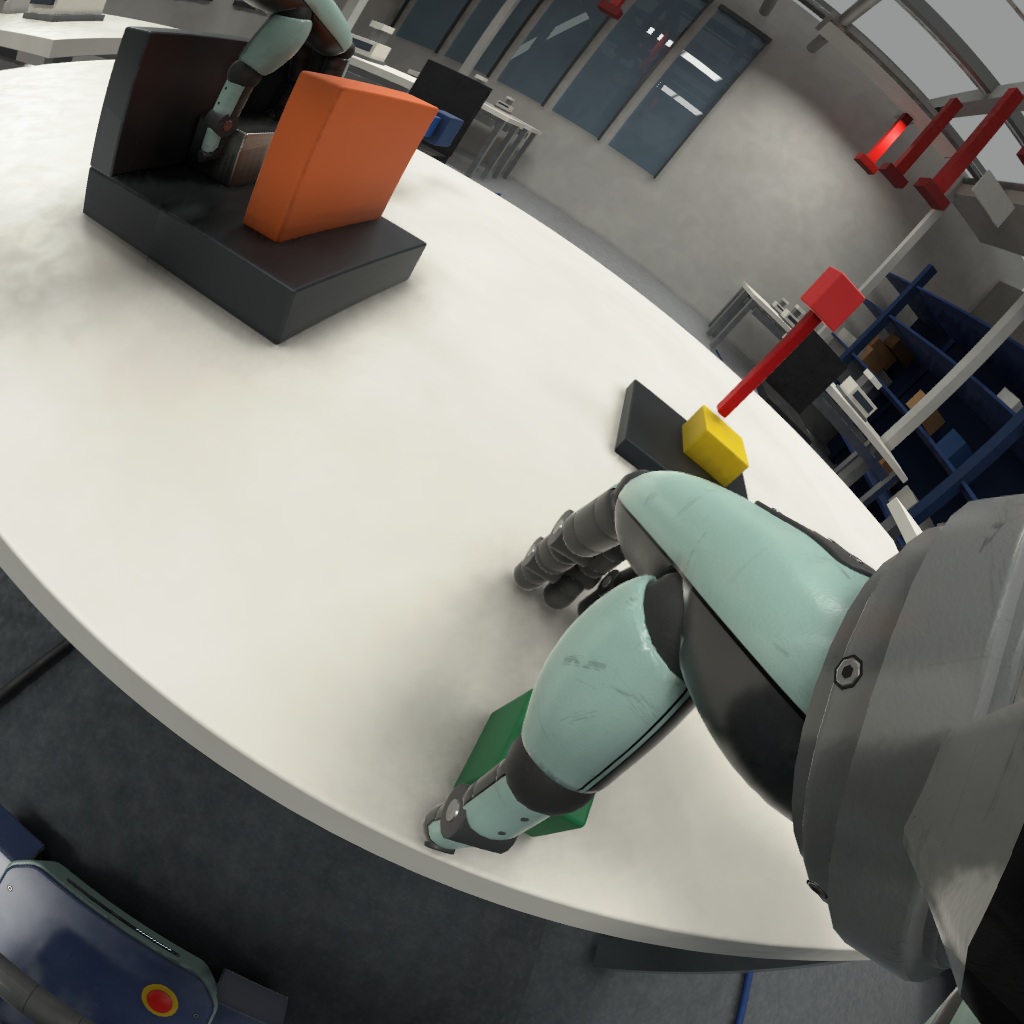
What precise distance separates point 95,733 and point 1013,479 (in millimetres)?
5384

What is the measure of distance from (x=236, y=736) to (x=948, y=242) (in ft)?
26.379

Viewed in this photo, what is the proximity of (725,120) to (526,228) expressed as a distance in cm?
628.2

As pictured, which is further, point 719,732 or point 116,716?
point 116,716

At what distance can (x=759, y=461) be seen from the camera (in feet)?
1.841

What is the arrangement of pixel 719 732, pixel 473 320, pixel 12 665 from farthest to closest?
1. pixel 12 665
2. pixel 473 320
3. pixel 719 732

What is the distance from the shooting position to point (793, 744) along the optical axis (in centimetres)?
5.2

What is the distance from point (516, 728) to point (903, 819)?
12.7cm

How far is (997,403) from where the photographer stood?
7.921 feet

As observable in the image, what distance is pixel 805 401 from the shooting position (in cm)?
272.0

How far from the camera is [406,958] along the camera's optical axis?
0.617 meters

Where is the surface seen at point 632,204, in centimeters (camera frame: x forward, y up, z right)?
(543.8, 390.1, 152.9)

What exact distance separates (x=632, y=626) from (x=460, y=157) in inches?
259.56

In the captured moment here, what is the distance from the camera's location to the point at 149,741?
63.0cm

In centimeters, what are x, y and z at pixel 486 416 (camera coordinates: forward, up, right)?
(29.4, 5.7, -1.5)

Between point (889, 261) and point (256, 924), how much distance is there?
687.6 centimetres

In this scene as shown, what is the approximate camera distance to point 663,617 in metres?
0.084

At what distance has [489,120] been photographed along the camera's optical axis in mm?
3788

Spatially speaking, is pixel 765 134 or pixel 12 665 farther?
pixel 765 134

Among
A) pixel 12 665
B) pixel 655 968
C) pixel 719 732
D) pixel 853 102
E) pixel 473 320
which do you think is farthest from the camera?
pixel 853 102

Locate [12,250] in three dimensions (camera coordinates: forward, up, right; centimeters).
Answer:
(15.7, 15.1, -28.8)

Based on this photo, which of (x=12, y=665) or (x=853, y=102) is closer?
(x=12, y=665)

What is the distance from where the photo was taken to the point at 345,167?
22.9 centimetres
